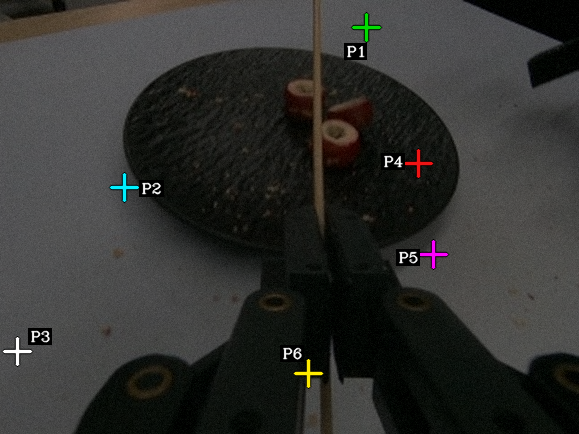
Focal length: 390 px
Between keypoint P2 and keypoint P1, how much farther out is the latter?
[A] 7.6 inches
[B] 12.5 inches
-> A
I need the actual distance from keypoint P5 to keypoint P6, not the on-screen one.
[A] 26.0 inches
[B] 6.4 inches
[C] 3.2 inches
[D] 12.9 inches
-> B
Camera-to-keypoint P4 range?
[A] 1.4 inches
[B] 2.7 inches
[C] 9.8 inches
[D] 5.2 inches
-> C
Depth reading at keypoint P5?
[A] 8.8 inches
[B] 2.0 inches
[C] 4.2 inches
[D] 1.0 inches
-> A
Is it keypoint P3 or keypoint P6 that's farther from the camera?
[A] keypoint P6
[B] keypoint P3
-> B
